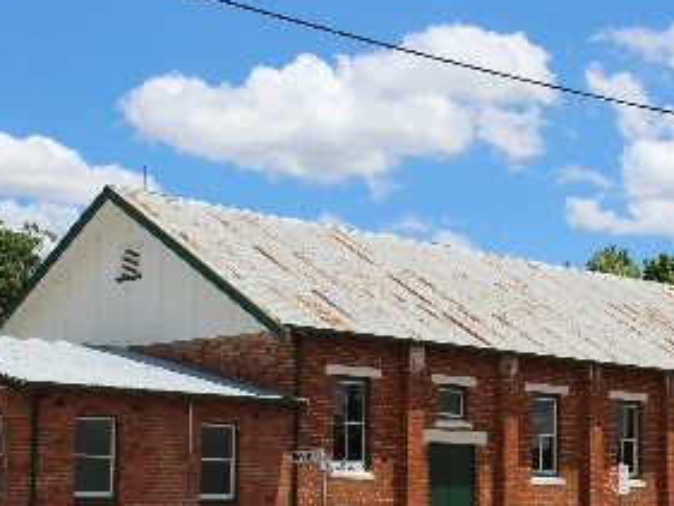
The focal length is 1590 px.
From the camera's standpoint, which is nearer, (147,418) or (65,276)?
(147,418)

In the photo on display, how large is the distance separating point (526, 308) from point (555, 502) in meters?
5.22

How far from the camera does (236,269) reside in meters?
32.2

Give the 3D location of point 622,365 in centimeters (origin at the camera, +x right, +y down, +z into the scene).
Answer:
(649, 256, 3590)

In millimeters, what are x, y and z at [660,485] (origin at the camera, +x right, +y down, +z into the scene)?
(7565, 5433, 36717)

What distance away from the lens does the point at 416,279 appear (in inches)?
1447

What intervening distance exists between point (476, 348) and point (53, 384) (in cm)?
1012

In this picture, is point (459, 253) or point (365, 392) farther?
point (459, 253)

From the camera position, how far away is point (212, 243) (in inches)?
1319

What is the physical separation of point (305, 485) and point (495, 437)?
523 centimetres

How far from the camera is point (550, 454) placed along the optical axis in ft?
114

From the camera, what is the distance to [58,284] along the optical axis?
36.2 metres

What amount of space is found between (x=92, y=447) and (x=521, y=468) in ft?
34.9

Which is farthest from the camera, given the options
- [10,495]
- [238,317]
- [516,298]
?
[516,298]

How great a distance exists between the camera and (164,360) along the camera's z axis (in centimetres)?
3203

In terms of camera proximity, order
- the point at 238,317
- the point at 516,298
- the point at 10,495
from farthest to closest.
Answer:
the point at 516,298 → the point at 238,317 → the point at 10,495

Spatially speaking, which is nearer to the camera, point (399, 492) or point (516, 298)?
point (399, 492)

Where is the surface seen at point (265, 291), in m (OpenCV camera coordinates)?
(-1.41, 0.76, 31.42)

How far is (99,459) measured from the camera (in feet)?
88.7

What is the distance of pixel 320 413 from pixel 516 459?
215 inches

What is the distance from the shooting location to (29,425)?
2614cm

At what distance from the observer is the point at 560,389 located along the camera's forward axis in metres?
35.0

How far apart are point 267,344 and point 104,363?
3134 mm
